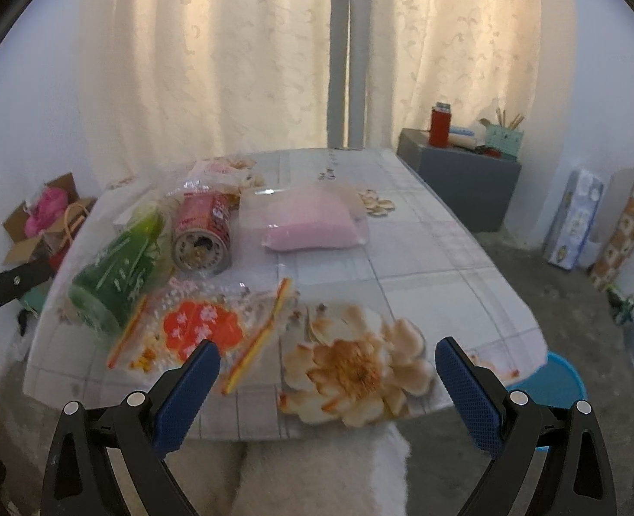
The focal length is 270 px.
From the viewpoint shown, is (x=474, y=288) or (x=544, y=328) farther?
(x=544, y=328)

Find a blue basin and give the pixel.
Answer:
(556, 379)

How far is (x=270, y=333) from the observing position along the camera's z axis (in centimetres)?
21.1

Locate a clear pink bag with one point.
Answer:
(308, 223)

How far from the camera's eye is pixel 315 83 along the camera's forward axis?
38.35 inches

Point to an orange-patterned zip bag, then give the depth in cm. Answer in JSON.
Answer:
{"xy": [201, 326], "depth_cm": 21.3}

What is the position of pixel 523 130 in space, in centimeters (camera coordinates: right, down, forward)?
(94.9, -61.3, 85.9)

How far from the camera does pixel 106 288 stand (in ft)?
0.621

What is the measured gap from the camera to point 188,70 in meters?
0.860

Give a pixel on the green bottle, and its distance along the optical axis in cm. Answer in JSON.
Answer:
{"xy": [114, 270], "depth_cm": 20.2}

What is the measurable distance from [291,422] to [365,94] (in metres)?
1.129

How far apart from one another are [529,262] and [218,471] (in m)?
1.368

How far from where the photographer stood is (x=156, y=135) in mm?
1028

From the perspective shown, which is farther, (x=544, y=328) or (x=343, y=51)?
(x=343, y=51)

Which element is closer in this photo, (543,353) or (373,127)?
(543,353)

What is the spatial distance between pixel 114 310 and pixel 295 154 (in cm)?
46.9

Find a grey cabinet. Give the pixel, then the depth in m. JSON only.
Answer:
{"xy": [460, 179], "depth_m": 0.976}

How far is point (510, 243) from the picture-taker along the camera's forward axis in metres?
1.085

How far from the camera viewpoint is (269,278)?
0.262 m

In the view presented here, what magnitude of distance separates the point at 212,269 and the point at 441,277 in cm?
23.8

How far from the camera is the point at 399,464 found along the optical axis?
0.503 feet

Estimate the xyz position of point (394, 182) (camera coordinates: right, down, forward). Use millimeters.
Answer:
(132, -131, 437)
